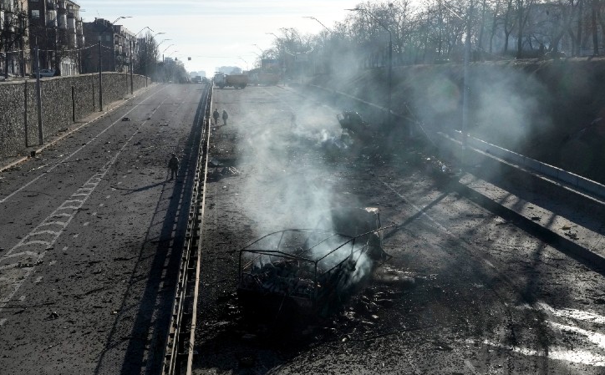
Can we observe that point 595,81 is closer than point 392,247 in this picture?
No

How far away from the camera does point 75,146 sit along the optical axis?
35944mm

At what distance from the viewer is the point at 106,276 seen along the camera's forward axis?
561 inches

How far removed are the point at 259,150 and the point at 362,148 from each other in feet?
17.1

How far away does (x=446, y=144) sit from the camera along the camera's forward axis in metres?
32.0

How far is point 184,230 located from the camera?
59.4 ft

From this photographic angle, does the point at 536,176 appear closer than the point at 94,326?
No

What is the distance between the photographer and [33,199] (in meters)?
22.3

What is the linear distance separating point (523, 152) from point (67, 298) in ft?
74.7

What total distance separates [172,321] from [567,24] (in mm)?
53038

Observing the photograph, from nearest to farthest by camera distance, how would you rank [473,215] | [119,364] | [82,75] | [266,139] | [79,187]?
[119,364] → [473,215] → [79,187] → [266,139] → [82,75]

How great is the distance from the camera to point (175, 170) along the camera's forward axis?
1044 inches

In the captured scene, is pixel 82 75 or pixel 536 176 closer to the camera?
pixel 536 176

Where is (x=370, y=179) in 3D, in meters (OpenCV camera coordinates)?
(2.63, -0.32, 26.73)

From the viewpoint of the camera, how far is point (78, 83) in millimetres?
50255

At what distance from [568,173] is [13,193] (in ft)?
59.8

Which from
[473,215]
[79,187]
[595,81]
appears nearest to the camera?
[473,215]

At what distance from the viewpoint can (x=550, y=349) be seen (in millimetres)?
10563

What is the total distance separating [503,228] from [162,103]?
55591mm

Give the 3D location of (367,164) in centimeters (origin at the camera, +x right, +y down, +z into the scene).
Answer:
(286, -103, 3049)

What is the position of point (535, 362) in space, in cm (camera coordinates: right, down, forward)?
(340, 255, 1010)

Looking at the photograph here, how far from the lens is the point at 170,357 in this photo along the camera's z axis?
358 inches

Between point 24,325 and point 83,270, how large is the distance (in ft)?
10.4
